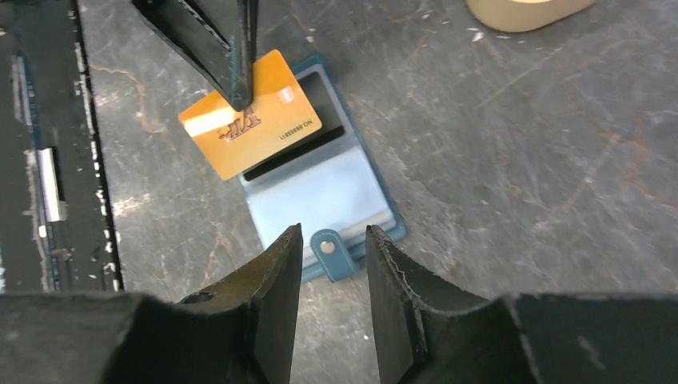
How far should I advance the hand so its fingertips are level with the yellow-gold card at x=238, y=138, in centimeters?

The gripper's remaining advance to be level with the yellow-gold card at x=238, y=138 is 8.9 centimeters.

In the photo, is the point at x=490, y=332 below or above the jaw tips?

The point at x=490, y=332 appears below the jaw tips in the photo.

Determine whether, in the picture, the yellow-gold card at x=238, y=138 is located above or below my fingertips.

The yellow-gold card at x=238, y=138 appears above the fingertips in the picture.

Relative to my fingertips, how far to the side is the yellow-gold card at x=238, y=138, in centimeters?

The left-right offset of the yellow-gold card at x=238, y=138 with respect to the end effector is 6.3 centimeters to the left.

